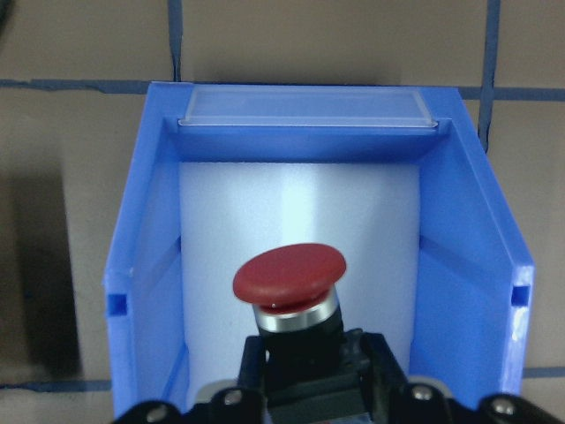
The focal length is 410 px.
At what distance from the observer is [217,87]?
26.2 centimetres

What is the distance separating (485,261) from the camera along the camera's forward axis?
0.22 m

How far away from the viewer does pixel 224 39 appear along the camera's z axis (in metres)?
0.30

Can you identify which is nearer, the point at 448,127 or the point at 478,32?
the point at 448,127

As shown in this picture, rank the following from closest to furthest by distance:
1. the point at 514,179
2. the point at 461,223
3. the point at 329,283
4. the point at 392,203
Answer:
the point at 329,283, the point at 461,223, the point at 392,203, the point at 514,179

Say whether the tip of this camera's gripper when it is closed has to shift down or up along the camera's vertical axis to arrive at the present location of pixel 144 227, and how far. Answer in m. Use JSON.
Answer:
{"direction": "up", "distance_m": 0.050}

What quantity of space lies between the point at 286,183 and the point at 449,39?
167mm

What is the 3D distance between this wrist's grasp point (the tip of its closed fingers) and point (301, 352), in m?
0.02

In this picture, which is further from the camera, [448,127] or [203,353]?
[203,353]

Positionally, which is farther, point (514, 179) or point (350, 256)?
point (514, 179)

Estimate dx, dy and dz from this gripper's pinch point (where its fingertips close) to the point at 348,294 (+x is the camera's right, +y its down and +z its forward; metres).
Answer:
(0.036, 0.004, 0.148)

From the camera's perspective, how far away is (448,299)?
10.38 inches

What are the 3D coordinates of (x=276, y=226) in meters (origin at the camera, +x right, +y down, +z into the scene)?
(-0.005, 0.011, 0.298)

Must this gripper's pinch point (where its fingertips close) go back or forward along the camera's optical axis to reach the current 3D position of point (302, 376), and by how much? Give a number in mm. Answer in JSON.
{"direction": "back", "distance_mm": 31}

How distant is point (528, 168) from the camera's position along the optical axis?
0.33 meters

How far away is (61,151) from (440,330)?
0.990 ft

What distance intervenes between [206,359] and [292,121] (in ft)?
0.61

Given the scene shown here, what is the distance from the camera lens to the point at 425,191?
0.29 m

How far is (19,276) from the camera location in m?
0.32

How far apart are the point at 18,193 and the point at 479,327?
331 millimetres

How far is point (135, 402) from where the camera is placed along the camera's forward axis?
0.642 ft

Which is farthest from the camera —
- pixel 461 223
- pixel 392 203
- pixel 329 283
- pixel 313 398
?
pixel 392 203

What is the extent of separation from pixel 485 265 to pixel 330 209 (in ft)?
0.37

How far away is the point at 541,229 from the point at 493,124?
0.323ft

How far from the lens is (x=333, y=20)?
305mm

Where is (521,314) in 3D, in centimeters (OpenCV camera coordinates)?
(11.6, 5.1, 20.1)

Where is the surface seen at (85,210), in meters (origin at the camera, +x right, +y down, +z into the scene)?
(-0.154, -0.001, 0.317)
